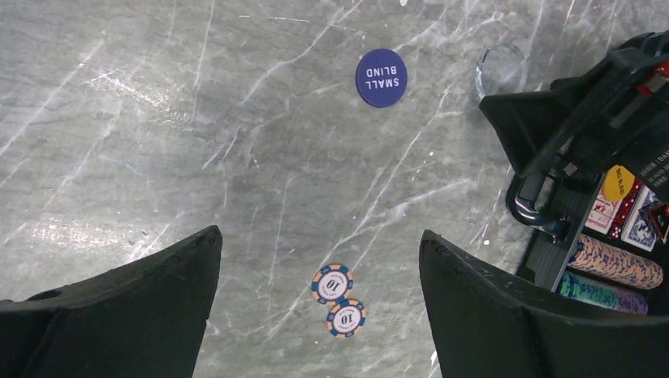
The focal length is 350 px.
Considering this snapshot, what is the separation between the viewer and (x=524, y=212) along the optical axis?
1.192 ft

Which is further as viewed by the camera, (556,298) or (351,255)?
(351,255)

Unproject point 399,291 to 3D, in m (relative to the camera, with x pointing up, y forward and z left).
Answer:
(-0.104, 0.353, -0.066)

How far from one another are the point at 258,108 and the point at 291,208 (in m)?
0.09

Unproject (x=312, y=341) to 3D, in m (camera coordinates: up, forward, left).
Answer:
(-0.145, 0.330, 0.020)

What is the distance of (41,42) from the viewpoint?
21.6 centimetres

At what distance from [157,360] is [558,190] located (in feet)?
1.36

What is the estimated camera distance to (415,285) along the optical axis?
0.36m

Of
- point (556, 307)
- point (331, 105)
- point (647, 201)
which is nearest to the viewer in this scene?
point (556, 307)

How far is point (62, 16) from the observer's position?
217 millimetres

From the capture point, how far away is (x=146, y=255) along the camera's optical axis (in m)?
0.26

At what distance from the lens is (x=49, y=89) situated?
22.2 centimetres

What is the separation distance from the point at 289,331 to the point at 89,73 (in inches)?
10.02

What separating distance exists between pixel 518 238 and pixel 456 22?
24.4cm

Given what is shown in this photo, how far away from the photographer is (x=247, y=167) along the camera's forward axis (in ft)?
0.90

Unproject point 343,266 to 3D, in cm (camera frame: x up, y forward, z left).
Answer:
(-7.1, 32.2, -0.9)

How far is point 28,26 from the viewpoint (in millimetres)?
212

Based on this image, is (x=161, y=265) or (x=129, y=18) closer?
(x=161, y=265)

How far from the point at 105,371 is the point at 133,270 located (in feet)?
0.09

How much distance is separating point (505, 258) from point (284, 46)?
1.070 feet

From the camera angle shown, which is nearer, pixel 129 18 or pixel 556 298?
pixel 556 298

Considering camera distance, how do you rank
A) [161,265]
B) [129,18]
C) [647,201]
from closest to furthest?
1. [161,265]
2. [129,18]
3. [647,201]

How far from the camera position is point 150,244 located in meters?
0.26
